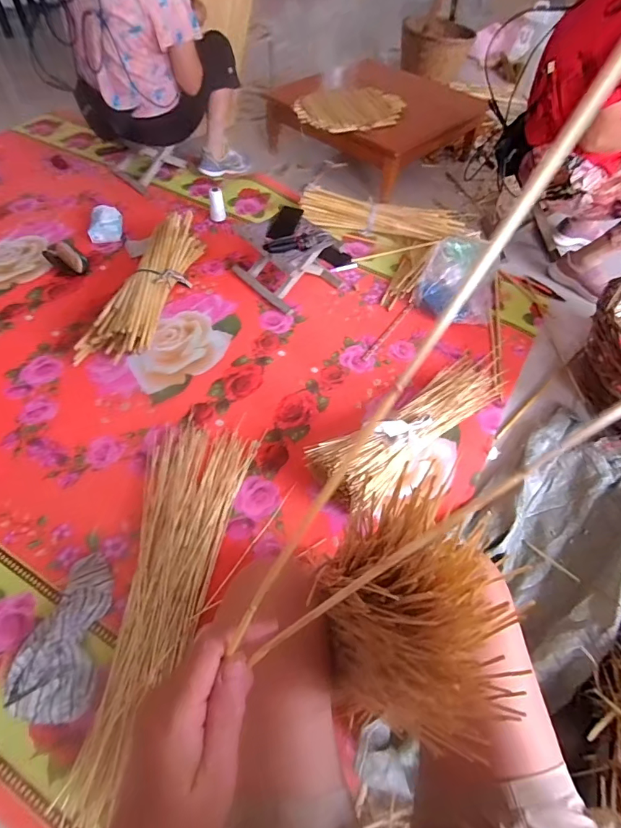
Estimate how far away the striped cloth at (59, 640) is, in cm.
79.2
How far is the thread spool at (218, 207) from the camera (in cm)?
158.8
